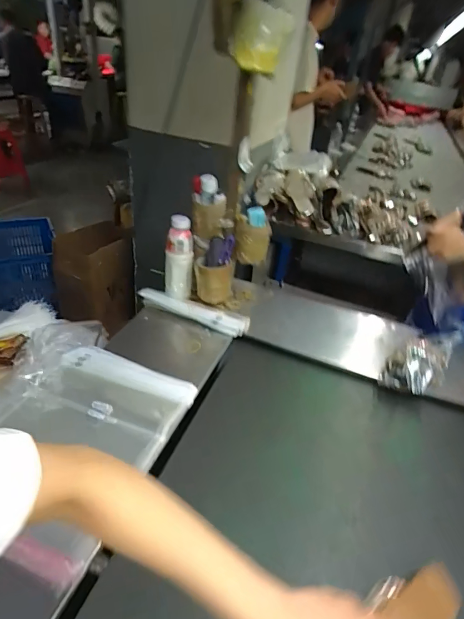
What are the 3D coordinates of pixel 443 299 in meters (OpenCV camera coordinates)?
(0.551, -0.024, 1.015)

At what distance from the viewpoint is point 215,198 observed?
33.86 inches

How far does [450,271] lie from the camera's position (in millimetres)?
1016

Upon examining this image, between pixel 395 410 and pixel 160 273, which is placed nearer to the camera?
pixel 395 410

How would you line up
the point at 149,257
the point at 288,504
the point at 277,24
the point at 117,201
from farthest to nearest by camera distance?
the point at 117,201 → the point at 149,257 → the point at 288,504 → the point at 277,24

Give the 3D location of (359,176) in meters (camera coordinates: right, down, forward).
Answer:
(0.763, -0.796, 2.369)

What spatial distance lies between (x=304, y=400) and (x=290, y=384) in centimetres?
4.6

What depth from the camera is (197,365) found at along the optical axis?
2.993 ft

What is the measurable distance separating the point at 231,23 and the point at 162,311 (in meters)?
0.579

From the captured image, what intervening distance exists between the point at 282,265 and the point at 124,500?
4.556 ft

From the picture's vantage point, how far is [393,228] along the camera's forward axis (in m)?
1.544

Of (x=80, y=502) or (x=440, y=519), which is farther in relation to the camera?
(x=440, y=519)

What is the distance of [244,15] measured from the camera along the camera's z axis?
2.210ft

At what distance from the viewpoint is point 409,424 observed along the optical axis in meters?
0.801

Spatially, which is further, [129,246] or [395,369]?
[129,246]

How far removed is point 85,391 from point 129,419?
0.130 meters

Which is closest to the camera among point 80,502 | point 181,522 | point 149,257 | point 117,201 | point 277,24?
point 80,502

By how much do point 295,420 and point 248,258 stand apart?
1.253ft

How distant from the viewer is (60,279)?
1855 mm

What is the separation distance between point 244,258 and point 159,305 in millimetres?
234

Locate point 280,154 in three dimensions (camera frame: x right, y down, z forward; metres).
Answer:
(0.205, -0.657, 1.681)

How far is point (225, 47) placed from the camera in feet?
2.420

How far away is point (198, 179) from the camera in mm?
868
